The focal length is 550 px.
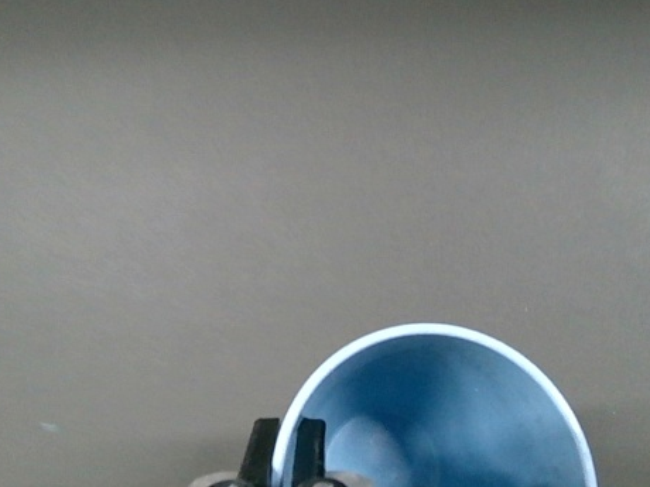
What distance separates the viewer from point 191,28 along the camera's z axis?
41.5cm

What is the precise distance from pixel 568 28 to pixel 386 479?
1.102 feet

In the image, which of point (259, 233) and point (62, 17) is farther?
point (62, 17)

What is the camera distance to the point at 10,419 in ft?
1.246

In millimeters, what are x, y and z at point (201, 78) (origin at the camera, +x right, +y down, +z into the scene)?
(-91, -121, 408)

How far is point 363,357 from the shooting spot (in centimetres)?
17.8

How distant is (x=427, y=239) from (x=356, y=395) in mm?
188

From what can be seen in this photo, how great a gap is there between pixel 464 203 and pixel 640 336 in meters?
0.144

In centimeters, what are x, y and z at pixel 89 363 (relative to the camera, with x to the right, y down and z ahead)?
(-16.6, 8.5, 38.1)

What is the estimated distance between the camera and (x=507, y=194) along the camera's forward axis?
0.375 meters

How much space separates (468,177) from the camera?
0.379 meters

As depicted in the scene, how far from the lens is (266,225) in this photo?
0.386m

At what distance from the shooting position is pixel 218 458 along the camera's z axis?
14.31 inches

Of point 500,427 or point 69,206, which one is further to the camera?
point 69,206

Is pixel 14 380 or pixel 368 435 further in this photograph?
pixel 14 380

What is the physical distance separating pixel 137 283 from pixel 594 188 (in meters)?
0.322

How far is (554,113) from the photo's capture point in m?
0.381

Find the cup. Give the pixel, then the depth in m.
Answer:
(464, 434), 0.192 m
